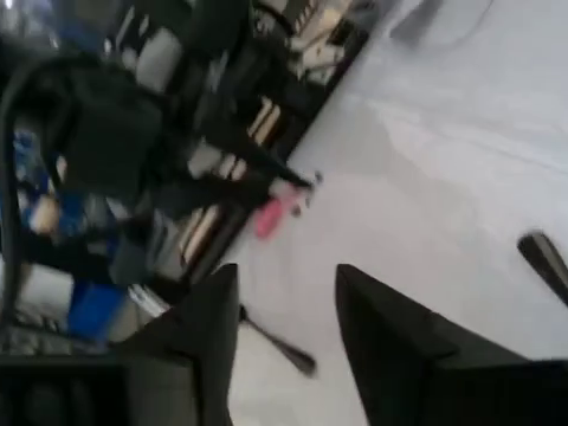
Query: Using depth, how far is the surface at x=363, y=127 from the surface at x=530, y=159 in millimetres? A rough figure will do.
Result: 201 mm
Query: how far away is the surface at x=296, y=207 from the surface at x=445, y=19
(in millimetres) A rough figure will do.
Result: 274 mm
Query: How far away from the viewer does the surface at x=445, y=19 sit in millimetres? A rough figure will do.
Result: 435 mm
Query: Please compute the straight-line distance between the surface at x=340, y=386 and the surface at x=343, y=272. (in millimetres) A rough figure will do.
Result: 296 mm
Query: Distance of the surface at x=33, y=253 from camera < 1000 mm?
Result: yes
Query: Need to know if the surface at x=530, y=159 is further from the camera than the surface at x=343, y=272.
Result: yes
